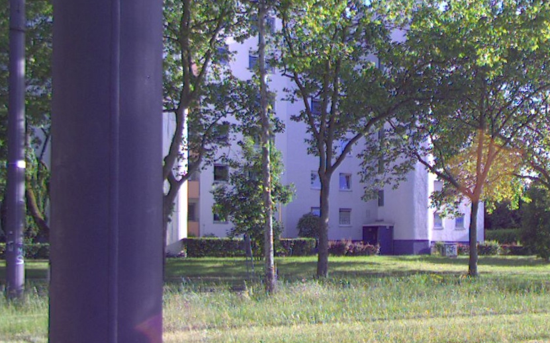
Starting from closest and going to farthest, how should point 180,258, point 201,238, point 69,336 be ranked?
point 69,336
point 180,258
point 201,238

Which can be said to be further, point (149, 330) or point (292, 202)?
point (292, 202)

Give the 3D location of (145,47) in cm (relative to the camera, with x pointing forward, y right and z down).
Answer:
(202, -37, -34)

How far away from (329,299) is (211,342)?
4.59m

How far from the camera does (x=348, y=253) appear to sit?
40.8 m

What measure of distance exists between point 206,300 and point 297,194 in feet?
128

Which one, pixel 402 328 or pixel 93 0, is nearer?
pixel 93 0

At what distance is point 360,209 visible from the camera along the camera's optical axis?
53511mm

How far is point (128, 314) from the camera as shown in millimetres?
10969

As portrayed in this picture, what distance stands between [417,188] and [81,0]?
50636 millimetres

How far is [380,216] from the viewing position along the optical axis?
53.2 m

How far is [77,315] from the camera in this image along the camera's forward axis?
1077 centimetres

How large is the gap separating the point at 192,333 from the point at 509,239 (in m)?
50.8

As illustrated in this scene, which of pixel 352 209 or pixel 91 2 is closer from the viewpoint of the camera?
pixel 91 2

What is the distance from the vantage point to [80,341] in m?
7.79

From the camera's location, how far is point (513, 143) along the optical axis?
118 ft

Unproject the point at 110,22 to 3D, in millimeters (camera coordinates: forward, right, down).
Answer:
(1954, -451, -394)

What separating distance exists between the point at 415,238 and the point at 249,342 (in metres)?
44.2

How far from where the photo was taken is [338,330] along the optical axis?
9020 mm

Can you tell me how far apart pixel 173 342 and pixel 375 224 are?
44568mm

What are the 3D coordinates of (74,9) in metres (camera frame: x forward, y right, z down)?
(1.94, -0.54, -0.42)

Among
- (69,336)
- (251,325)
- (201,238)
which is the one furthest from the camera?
(201,238)

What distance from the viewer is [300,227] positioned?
158 feet
